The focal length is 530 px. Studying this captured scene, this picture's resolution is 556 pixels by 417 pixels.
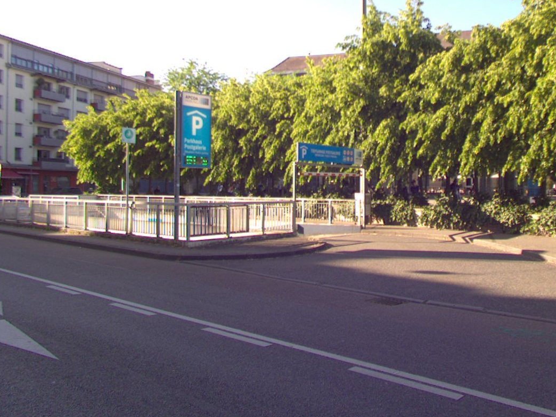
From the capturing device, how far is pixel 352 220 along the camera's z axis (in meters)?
22.7

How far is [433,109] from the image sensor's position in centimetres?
1771

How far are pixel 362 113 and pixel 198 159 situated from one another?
7.49m

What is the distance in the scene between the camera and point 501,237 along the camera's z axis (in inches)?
590

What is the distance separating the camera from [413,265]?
1109 centimetres

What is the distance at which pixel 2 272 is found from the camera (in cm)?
1020

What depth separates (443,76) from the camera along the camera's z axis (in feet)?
55.9

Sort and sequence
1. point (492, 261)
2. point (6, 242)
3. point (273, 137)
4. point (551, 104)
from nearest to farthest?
point (492, 261) < point (551, 104) < point (6, 242) < point (273, 137)

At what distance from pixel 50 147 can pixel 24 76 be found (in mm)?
8627

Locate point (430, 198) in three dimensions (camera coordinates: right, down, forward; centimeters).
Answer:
(594, -36, 2034)

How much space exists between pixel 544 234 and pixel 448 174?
3936 mm

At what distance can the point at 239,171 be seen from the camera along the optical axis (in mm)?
29164

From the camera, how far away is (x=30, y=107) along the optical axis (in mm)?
65545

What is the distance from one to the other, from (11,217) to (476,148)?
57.1ft

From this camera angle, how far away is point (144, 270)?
1085 centimetres

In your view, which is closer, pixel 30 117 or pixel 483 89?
pixel 483 89

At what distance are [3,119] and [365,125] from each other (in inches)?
2155

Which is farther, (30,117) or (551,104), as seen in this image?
(30,117)

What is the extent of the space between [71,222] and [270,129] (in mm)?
12013

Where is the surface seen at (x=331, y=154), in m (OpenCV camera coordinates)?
(1.82, -1.77, 17.72)

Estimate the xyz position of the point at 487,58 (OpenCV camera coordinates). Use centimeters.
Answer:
(658, -456, 1602)

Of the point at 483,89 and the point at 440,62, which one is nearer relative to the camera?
the point at 483,89

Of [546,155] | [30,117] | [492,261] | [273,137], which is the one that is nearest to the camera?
[492,261]
